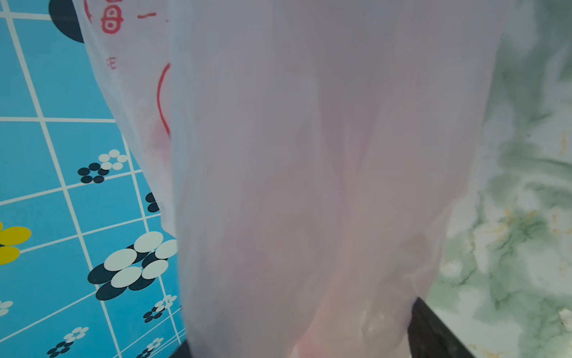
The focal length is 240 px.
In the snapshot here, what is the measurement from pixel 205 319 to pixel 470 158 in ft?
0.434

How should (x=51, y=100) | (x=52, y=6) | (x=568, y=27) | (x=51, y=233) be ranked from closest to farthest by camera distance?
(x=568, y=27) → (x=52, y=6) → (x=51, y=100) → (x=51, y=233)

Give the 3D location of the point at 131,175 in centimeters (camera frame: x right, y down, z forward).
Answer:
(-27.8, -0.8, 48.9)

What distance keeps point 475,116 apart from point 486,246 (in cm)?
6.7

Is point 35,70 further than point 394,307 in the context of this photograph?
Yes

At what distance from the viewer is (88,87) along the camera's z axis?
385 millimetres

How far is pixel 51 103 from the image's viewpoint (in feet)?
1.222

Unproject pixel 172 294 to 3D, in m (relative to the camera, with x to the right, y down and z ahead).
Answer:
(-0.310, 0.301, 0.736)

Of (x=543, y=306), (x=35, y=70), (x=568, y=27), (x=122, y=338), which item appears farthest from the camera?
(x=122, y=338)

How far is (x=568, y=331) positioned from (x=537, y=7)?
0.141 metres

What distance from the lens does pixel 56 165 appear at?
0.416 meters

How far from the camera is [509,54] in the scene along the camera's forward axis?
0.299ft

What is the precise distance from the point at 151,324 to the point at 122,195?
0.428m

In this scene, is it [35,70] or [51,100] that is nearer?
[35,70]

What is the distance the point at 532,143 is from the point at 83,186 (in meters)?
0.567

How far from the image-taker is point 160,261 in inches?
25.46

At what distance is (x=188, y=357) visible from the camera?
6.9cm

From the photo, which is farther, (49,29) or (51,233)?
(51,233)

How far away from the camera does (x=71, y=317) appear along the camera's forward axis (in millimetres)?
574

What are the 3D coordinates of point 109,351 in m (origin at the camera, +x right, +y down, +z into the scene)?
(-0.438, 0.405, 0.693)

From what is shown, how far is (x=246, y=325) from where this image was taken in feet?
0.262

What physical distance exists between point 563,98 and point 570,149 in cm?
2.0

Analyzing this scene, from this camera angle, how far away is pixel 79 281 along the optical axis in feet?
1.776
